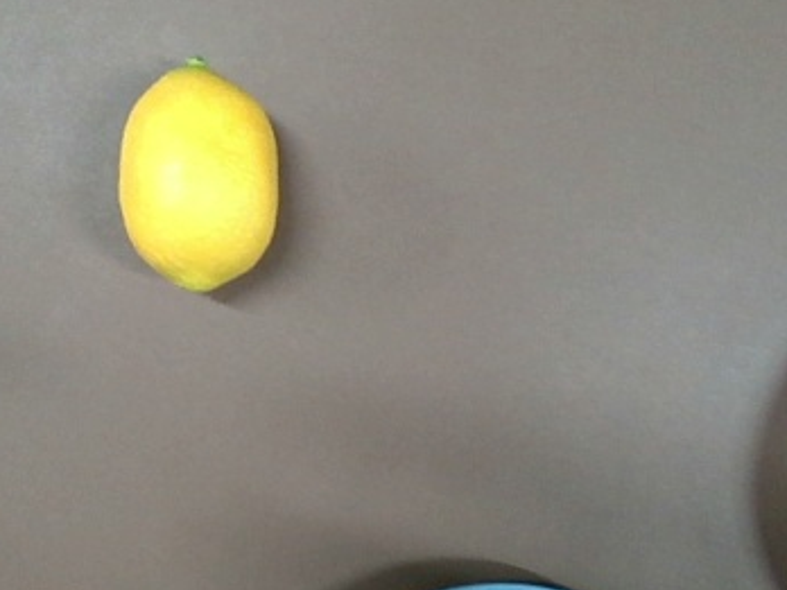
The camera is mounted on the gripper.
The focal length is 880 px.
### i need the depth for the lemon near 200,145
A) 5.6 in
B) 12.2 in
B

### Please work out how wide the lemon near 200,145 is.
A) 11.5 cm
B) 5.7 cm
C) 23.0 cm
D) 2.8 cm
B

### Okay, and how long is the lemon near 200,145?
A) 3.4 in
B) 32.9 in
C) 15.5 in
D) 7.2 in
A

